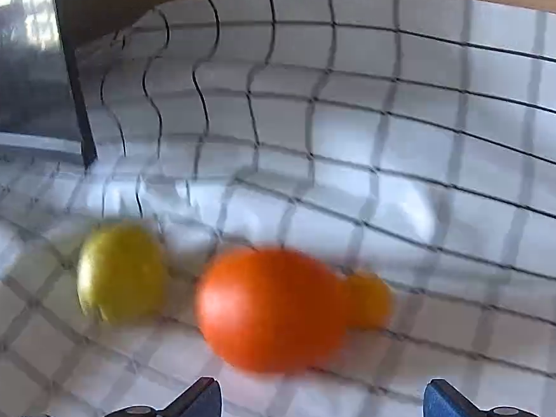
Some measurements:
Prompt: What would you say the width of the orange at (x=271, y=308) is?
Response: 78 millimeters

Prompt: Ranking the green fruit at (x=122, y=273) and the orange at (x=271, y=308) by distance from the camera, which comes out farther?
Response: the green fruit

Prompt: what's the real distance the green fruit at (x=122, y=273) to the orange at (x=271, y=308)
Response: 108 millimeters

